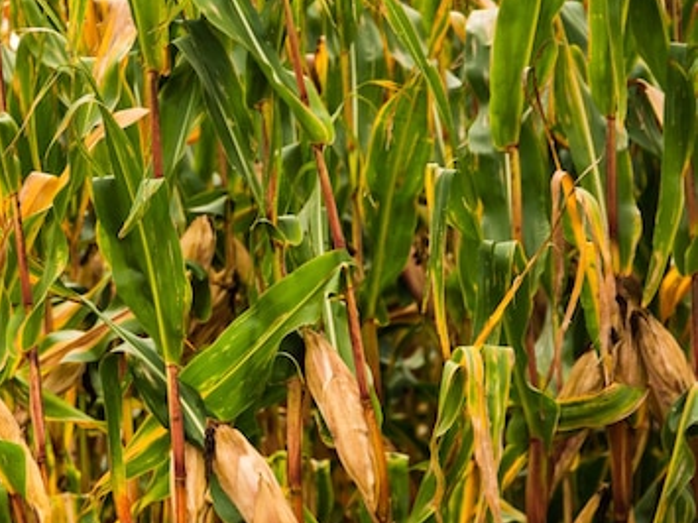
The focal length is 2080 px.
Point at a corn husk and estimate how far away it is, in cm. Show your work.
Position in the image: (343, 413)
Endpoints: (311, 331), (376, 510)
Span in the image = √((376 − 311)² + (510 − 331)²) = 190 px
Real span ≈ 24.4 cm
Depth = focal length × real span / span in the image = 2080 × 24.4 / 190 = 267.1 cm
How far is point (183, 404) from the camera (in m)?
2.742
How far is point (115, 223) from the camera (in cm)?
270.5
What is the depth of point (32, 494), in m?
2.704
